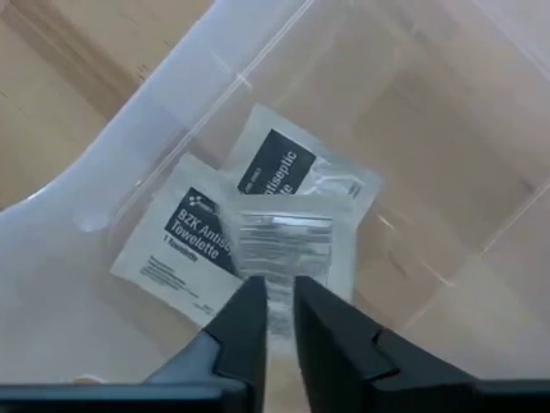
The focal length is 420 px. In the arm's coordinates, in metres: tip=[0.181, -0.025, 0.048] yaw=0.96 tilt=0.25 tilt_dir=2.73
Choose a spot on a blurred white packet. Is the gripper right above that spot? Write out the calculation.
Blurred white packet: pixel (289, 238)
Spot straight below the gripper: (284, 262)
Gap right in the image: about 0.001 m
Gap up in the image: about 0.008 m
Image right, in the arm's axes = (cos(yaw), sin(yaw)) = (cos(0.96), sin(0.96)) = (0.574, 0.819)
Image up, in the arm's axes = (-sin(yaw), cos(yaw)) = (-0.819, 0.574)
Move = gap right * image right + gap up * image up = 0.001 * (0.574, 0.819) + 0.008 * (-0.819, 0.574) = (-0.006, 0.005) m
Goal = tip + move = (0.181, -0.025) + (-0.006, 0.005) = (0.175, -0.020) m
Length of the move = sqrt((-0.006)^2 + 0.005^2) = 0.008 m
Lined up (within 0.02 m)? 0.008 < 0.02, so yes
